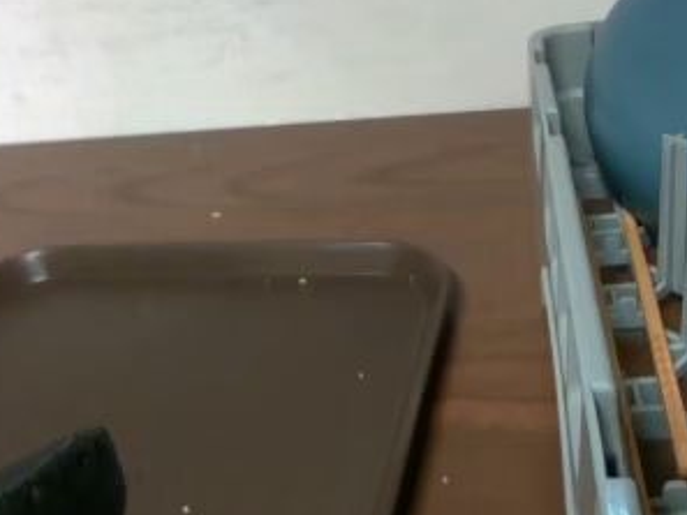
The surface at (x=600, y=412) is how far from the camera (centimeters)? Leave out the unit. 18.6
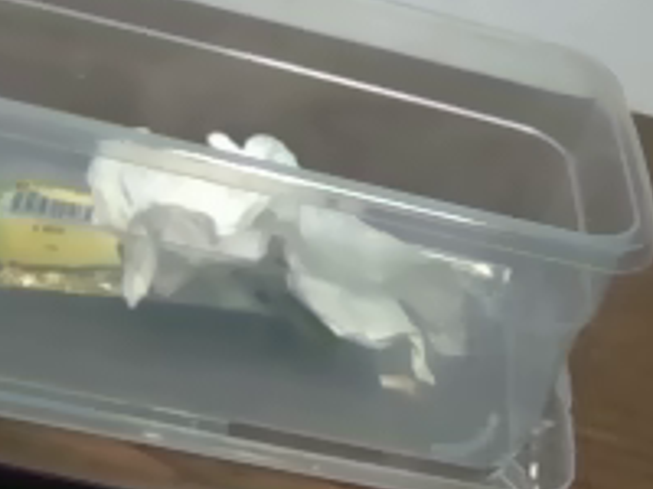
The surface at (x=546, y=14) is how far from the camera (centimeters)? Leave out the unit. 59.5
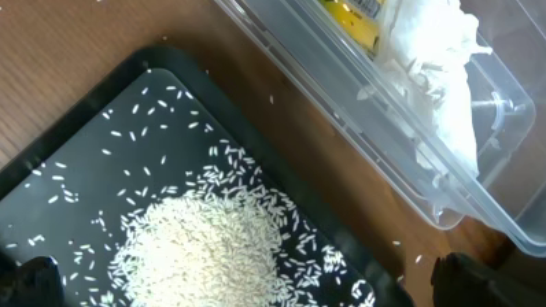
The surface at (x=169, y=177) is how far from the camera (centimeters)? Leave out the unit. 30.6
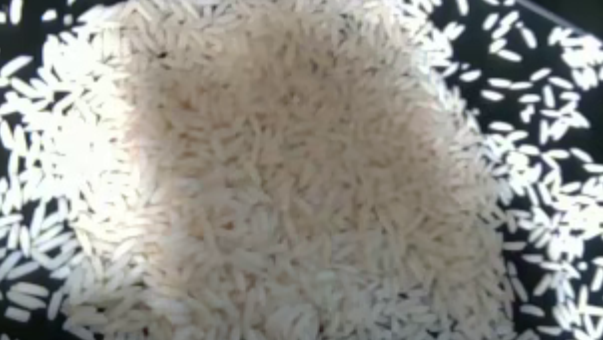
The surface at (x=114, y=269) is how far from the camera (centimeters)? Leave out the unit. 13.8
